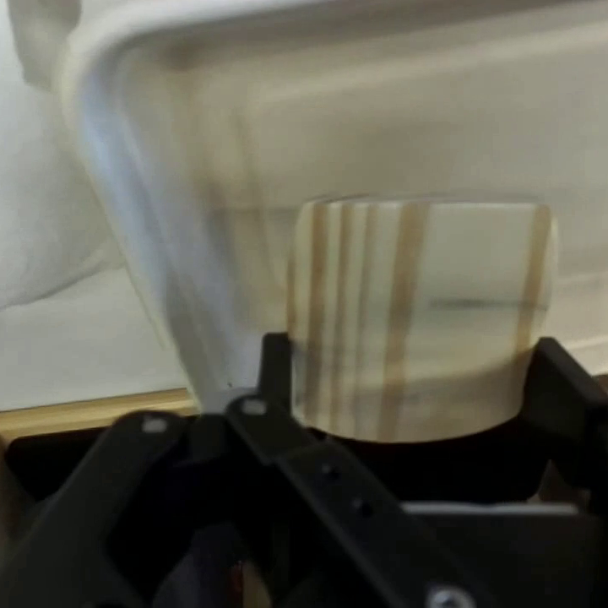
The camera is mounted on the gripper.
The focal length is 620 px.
Q: Rotate this image 180 degrees: would the wooden plaque then appear higher than the lunch pack?
A: Yes.
Q: Would a line sliding down from the top of the photo reach the wooden plaque before the lunch pack?
A: No.
Q: If the image is cropped to the columns between its left edge and the lunch pack's center, is the wooden plaque's center inside the crop?
A: Yes.
Q: Once the photo is flipped left to right, which side of the frame holds the wooden plaque, left or right?
A: Left.
